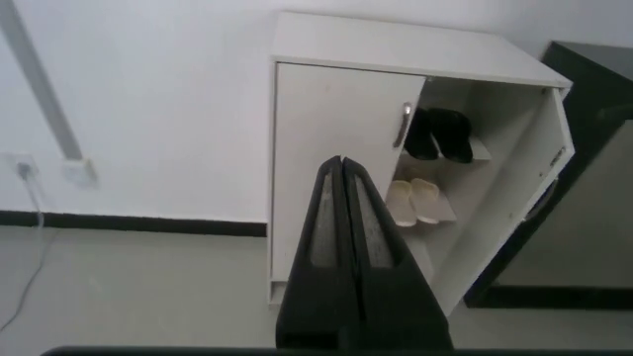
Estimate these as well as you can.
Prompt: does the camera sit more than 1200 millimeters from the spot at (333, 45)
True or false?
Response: False

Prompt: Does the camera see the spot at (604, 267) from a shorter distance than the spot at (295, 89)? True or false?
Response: False

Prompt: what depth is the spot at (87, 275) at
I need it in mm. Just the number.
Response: 962

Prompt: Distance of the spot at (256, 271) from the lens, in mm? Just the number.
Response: 1028

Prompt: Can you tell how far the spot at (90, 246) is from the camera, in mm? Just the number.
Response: 1027

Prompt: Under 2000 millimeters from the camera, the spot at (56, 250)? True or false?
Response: True

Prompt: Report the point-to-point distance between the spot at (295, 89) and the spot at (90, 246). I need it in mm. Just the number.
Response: 931

